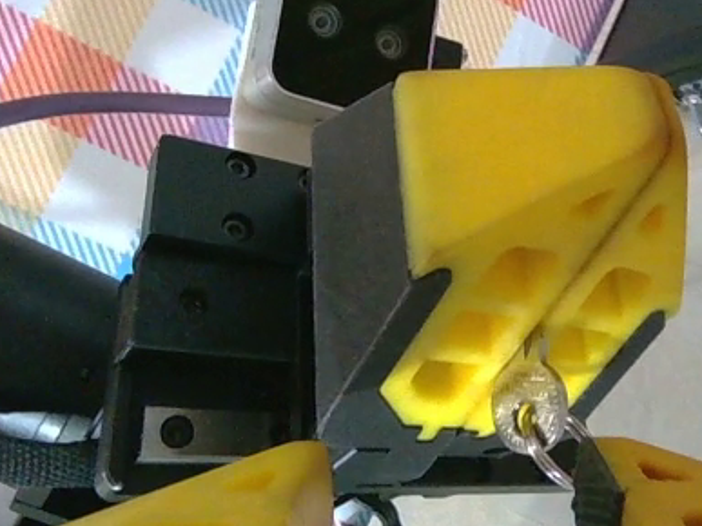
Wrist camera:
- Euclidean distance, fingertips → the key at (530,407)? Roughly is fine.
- 0.02 meters
